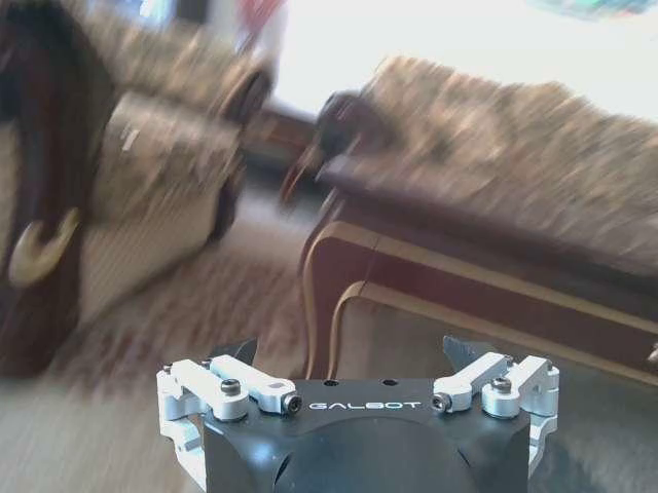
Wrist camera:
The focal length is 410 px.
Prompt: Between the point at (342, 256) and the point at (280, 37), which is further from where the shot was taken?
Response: the point at (280, 37)

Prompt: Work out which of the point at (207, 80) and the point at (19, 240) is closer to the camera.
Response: the point at (19, 240)

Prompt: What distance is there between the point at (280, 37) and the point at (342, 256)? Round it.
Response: 1.8 m

